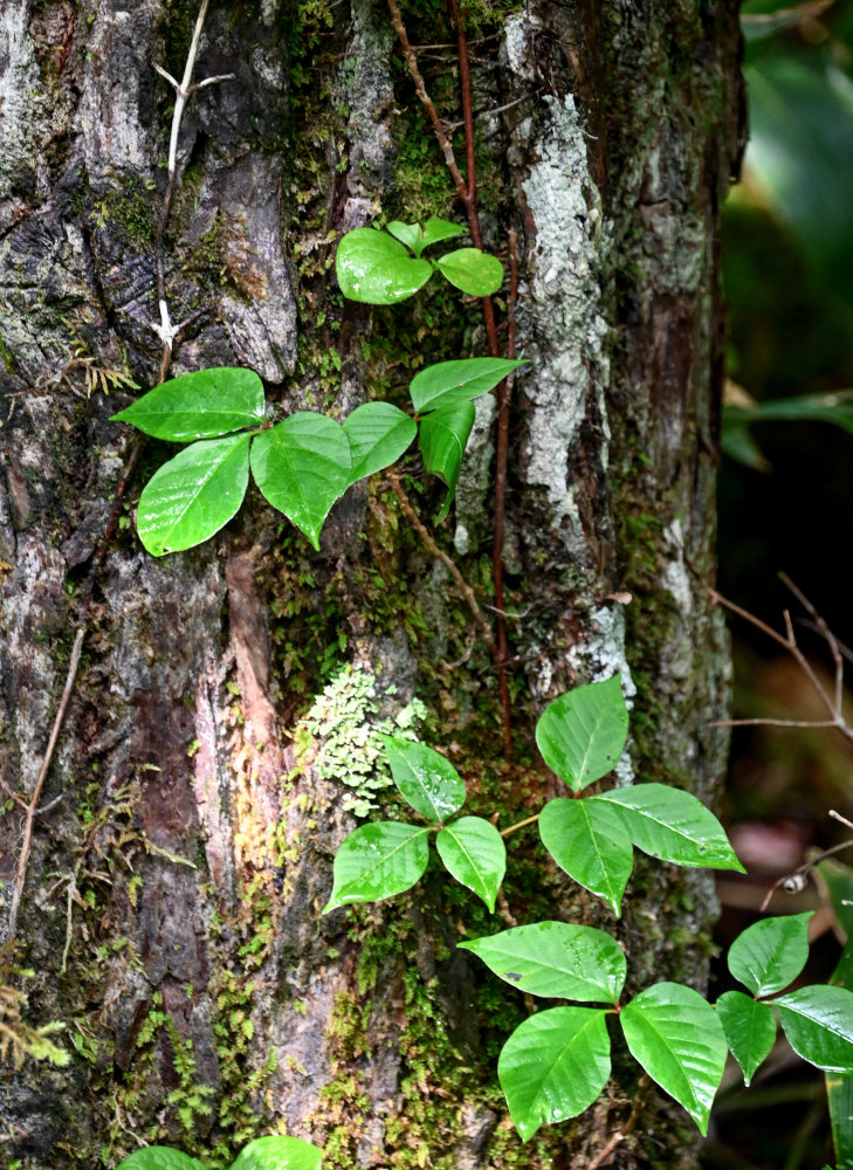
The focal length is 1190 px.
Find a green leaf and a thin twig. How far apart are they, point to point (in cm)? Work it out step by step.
Green leaf: pixel (556, 961), depth: about 43.0 cm
Thin twig: pixel (441, 556), depth: about 46.4 cm
Offset in the image plane: about 15.3 cm
Depth offset = 46.4 - 43.0 = 3.4 cm
Distance = sqrt(offset in the image plane^2 + depth offset^2) = sqrt(15.3^2 + 3.4^2) = 15.7 cm
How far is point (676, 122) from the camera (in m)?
0.514
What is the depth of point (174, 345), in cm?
44.4
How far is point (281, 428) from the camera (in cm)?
43.0
